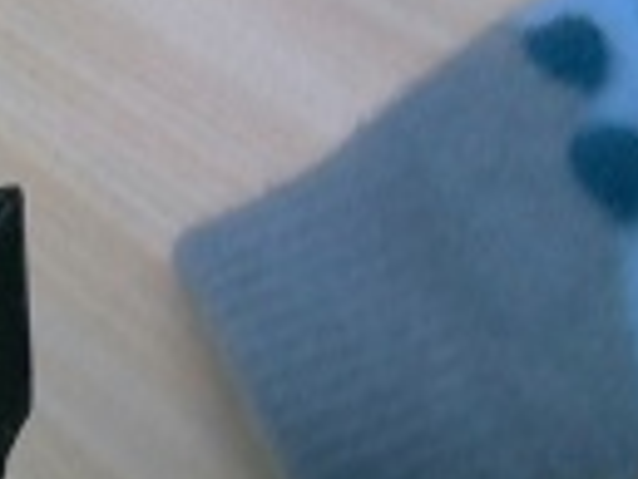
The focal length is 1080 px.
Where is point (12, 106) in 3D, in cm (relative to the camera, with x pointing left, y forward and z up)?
(5.0, 17.4, 2.2)

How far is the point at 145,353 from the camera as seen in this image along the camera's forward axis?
156 millimetres

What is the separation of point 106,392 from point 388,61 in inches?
2.65

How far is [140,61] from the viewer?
0.175 meters

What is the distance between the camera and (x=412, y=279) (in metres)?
0.143

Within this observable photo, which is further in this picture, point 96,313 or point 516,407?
point 96,313

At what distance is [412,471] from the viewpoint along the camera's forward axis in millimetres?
133

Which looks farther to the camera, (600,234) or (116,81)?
(116,81)

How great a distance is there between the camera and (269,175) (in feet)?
0.544

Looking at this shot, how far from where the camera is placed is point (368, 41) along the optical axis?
6.82 inches

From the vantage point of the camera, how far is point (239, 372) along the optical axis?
14.0cm

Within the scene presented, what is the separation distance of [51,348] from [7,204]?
0.224ft

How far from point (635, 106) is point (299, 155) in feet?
0.165

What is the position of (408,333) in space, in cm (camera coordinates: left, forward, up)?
(-1.1, 14.0, -1.2)

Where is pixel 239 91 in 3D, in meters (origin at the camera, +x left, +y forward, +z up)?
(0.013, 0.172, 0.024)

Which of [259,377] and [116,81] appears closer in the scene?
[259,377]

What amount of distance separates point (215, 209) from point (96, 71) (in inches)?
1.30

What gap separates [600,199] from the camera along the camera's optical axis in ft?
0.479

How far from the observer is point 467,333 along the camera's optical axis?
0.140m

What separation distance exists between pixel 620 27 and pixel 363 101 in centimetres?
4.0

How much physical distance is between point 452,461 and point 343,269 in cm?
2.8
